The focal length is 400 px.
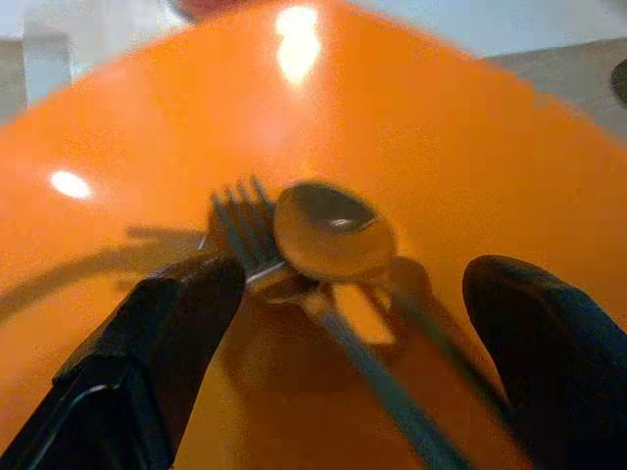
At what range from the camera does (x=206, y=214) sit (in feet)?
0.438

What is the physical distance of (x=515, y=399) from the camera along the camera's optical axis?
8.0cm

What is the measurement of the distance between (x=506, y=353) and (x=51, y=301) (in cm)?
11.3

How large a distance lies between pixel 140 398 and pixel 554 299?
0.072m

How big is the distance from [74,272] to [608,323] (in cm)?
12.4

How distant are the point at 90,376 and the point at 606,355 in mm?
78

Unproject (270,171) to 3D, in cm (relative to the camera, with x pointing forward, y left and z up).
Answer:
(14.2, 1.7, 2.2)

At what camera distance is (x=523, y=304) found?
0.078 metres

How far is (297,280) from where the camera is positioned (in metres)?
0.123

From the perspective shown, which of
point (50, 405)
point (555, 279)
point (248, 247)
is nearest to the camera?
point (50, 405)

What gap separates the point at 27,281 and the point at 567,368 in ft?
0.404

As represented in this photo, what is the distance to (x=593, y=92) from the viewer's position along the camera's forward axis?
9.49 inches

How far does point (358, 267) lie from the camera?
0.122 m

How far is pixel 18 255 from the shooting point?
0.103m

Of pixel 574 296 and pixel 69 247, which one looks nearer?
pixel 574 296

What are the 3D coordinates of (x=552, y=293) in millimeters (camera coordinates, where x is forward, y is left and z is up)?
(73, -43, -11)

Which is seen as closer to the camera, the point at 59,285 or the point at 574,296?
the point at 574,296

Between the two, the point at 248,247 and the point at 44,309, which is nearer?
the point at 44,309

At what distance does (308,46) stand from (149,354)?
0.119 metres

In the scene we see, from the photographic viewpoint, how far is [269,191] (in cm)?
14.2

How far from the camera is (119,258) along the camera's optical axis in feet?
0.387

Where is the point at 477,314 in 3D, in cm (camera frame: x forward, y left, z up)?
(9.8, -3.9, -2.0)

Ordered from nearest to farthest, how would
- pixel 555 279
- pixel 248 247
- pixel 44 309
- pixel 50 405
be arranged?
pixel 50 405
pixel 555 279
pixel 44 309
pixel 248 247
